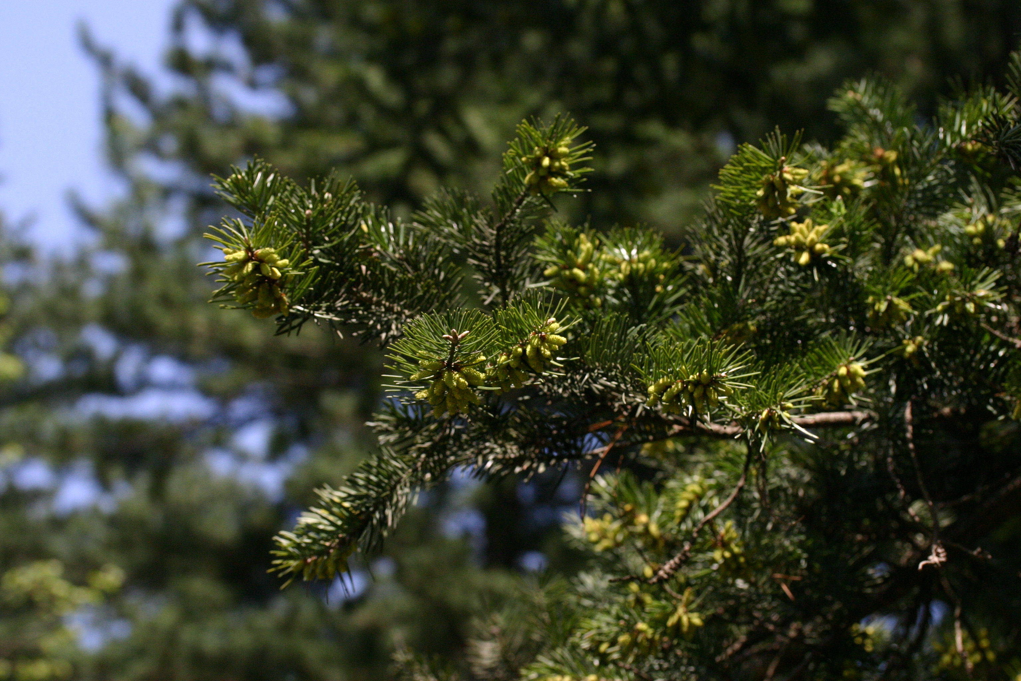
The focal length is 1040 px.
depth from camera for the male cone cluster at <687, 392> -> Approx. 47.8 cm.
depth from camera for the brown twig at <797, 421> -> Approx. 53.8 cm.
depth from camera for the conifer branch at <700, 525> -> Approx. 58.0 cm.
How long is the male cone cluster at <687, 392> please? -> Approx. 3.7 cm.
